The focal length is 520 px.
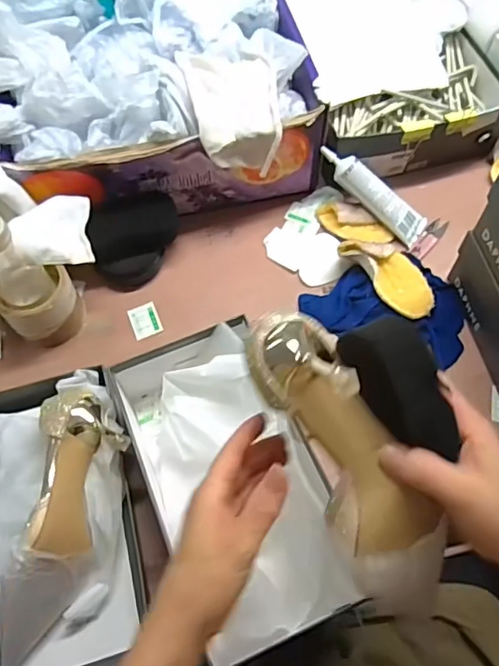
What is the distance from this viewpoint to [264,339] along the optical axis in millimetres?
364

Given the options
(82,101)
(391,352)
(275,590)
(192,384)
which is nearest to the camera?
(391,352)

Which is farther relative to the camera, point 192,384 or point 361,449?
point 192,384

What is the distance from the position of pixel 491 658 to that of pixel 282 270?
1.542 ft

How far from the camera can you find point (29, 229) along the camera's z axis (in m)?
0.597

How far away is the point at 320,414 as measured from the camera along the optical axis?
36.1cm

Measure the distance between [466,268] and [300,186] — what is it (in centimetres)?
25.3

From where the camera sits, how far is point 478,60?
0.746 meters

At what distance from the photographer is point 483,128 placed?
0.705 meters

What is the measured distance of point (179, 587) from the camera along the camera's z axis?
1.044ft

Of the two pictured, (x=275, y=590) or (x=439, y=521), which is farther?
(x=275, y=590)

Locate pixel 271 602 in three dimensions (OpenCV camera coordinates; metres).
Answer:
(0.020, 0.253, 0.493)

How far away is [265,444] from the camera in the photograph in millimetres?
412

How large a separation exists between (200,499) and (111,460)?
0.647 ft

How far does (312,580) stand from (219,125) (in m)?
0.497

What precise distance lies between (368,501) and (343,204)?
18.33 inches

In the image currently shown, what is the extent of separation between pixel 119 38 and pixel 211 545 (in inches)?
25.39

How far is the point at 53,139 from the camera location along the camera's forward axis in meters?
0.612

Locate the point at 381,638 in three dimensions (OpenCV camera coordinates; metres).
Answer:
(0.131, 0.304, 0.521)

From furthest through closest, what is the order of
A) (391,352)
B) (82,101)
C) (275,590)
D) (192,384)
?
(82,101), (192,384), (275,590), (391,352)

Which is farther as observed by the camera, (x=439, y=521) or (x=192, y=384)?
(x=192, y=384)

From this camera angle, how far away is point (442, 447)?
0.337 meters

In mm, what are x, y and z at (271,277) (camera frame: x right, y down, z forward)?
(29, -73, 689)
